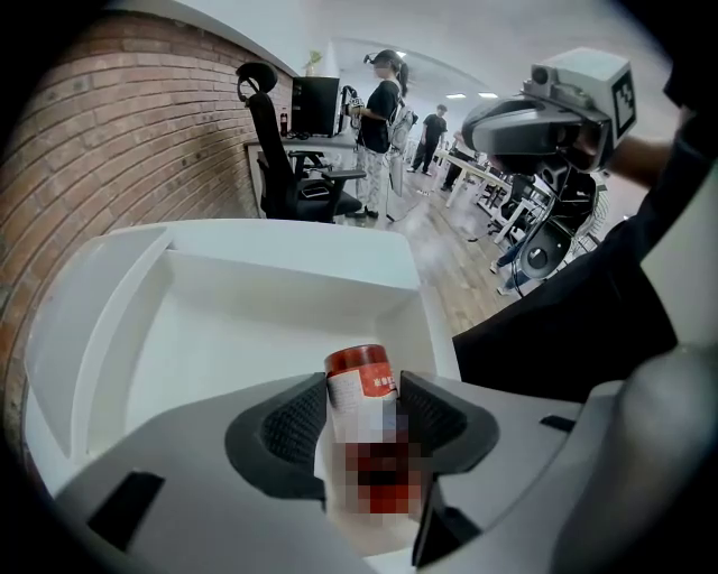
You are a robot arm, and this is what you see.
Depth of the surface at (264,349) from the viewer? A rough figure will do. 13 centimetres
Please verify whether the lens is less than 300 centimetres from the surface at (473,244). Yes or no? yes
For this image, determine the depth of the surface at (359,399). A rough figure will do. 9 centimetres
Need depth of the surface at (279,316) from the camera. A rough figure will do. 15 centimetres
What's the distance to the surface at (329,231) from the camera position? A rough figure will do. 26 centimetres
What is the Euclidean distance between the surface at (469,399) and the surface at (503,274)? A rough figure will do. 236 centimetres
